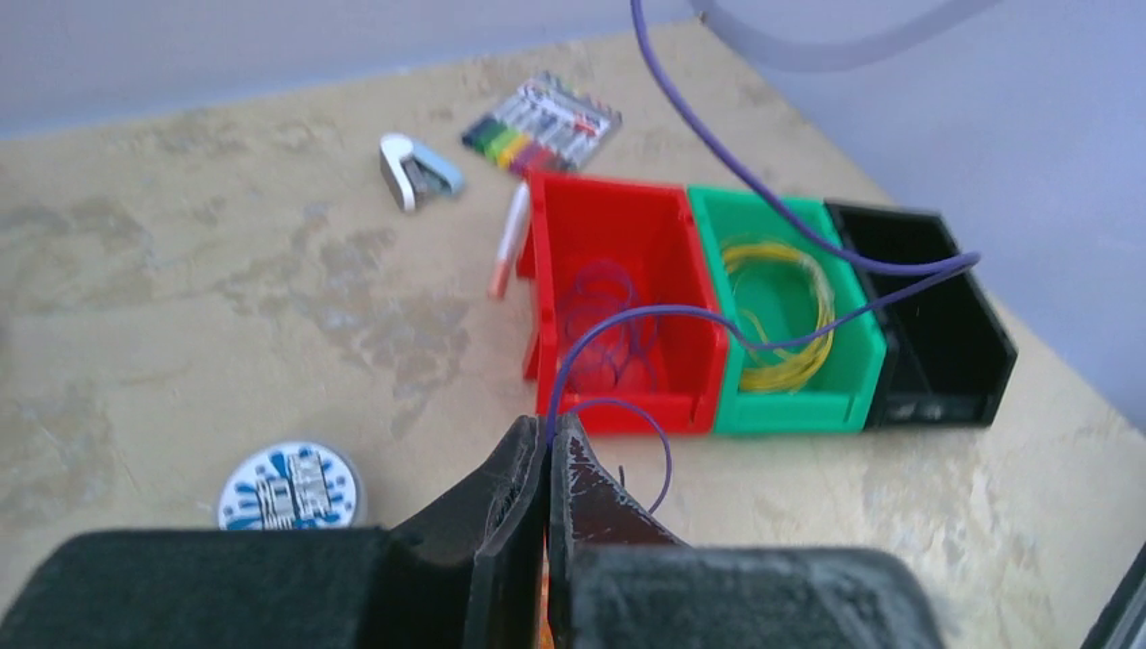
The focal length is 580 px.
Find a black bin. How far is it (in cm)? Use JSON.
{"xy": [931, 311], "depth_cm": 49.3}
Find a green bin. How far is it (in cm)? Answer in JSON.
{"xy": [791, 406], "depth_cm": 39.7}
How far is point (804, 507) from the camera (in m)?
0.408
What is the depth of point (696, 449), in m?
0.413
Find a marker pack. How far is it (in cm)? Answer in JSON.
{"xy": [542, 121], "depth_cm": 54.6}
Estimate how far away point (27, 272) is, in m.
0.365
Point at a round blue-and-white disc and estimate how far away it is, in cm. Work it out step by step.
Location: (291, 487)
Edge pixels: (225, 485), (360, 485)
Apparent size = 360 - 225 = 135 px
Physical size ~ 5.9 cm
Depth = focal length * physical size / apparent size = 580 * 5.9 / 135 = 25.3 cm
